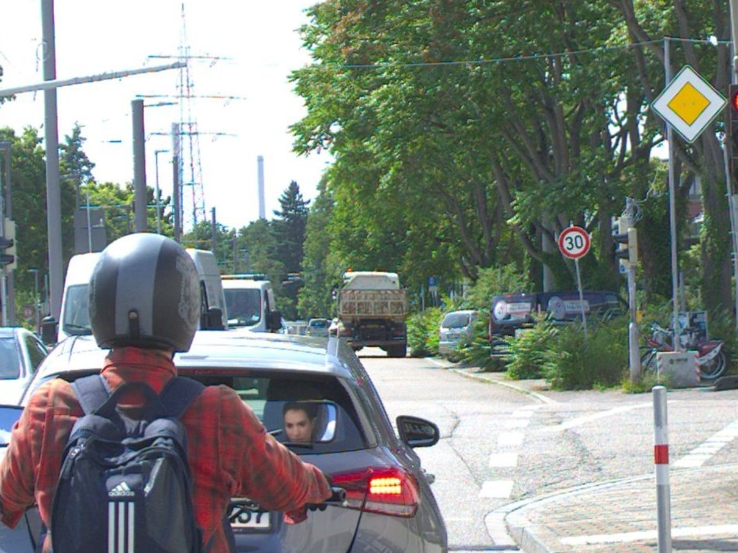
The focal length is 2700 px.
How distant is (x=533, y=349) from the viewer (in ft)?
200

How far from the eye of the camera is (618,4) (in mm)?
64695

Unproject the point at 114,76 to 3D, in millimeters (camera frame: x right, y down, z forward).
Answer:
(-4292, -3331, 45579)

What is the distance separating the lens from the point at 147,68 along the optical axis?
4556 centimetres

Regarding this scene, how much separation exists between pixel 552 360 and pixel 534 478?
36718 mm

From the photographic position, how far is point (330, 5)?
67.4m

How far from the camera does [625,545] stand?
16.4 metres

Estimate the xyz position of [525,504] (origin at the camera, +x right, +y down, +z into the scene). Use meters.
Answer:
(1.24, 1.80, 21.45)

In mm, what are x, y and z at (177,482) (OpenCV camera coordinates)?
(-377, 403, 5328)

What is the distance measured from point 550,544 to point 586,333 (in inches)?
1705

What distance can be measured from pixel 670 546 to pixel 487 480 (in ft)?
24.3

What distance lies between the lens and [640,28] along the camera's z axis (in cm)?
6440

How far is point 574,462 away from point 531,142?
52.3 metres

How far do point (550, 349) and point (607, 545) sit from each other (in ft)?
146

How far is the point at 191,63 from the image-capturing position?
1798 inches

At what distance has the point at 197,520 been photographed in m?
5.29

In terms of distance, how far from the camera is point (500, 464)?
25391mm
